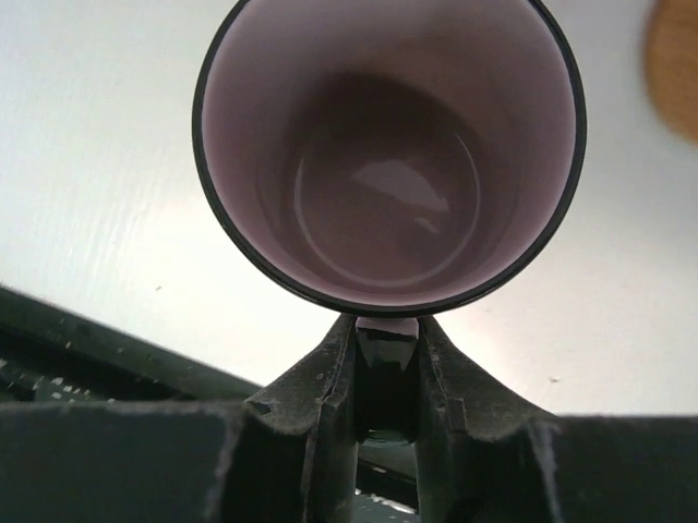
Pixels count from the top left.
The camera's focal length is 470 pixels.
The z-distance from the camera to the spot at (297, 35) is 12.4 cm.
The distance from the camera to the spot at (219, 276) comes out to 24.3 cm.
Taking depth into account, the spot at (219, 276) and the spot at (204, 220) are 2.9 cm apart.
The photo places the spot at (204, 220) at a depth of 23.5 cm.
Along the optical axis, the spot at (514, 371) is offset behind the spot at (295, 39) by 12.4 cm.
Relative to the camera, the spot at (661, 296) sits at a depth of 22.9 cm.
